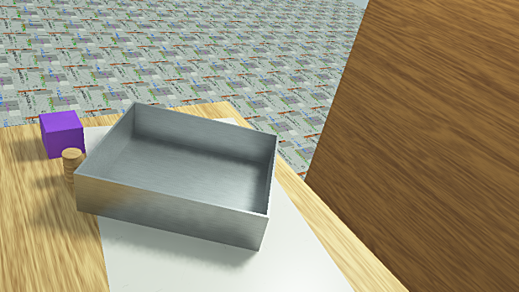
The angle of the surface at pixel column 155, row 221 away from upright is 0 deg.
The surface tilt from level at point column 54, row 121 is 0 deg.
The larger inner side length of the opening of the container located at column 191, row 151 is 22.5 centimeters.
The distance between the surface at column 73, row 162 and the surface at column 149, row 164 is 10.7 centimeters.
